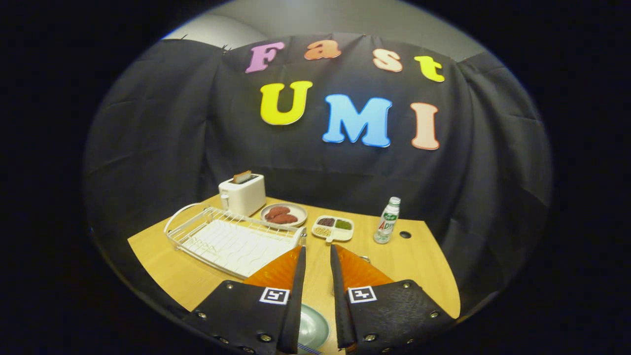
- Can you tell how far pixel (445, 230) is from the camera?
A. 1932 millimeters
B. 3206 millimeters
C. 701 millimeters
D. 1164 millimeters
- C
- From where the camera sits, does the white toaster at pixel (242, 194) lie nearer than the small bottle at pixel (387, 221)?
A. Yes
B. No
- B
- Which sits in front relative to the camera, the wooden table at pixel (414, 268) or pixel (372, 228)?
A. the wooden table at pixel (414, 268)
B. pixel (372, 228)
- A
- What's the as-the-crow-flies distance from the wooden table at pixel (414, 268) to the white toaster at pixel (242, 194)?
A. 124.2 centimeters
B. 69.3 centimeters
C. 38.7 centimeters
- B
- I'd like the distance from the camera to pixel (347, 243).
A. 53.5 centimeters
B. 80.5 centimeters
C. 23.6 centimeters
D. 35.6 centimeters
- A
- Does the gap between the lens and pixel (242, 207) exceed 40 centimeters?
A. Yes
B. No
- A
